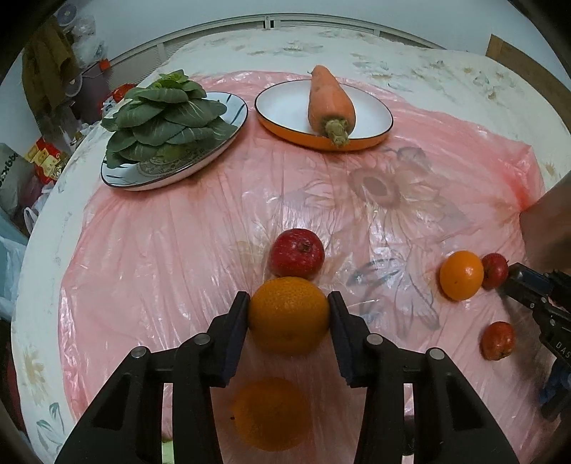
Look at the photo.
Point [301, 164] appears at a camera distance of 19 cm.
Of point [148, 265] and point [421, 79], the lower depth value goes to point [148, 265].
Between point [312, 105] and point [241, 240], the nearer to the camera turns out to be point [241, 240].
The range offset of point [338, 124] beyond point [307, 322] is 8 cm.
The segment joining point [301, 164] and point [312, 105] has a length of 7 cm.
